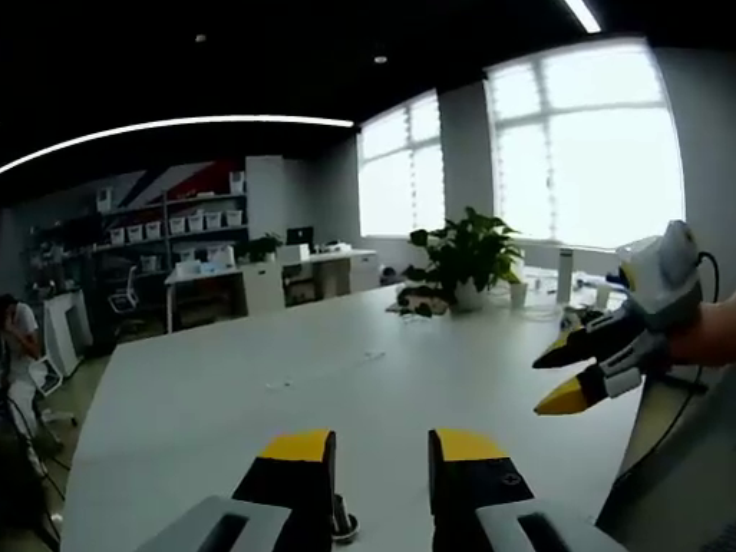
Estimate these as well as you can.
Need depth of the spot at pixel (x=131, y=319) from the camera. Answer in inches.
I'd estimate 145.6 in.
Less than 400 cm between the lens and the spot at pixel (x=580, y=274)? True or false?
True.
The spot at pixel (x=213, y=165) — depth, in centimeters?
Depth: 503.2 cm.
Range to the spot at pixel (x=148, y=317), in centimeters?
About 389.2 cm.
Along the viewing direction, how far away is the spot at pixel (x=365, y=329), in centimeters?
The camera is 91.7 cm from the spot at pixel (x=365, y=329).
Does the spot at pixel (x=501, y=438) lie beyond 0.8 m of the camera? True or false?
False.
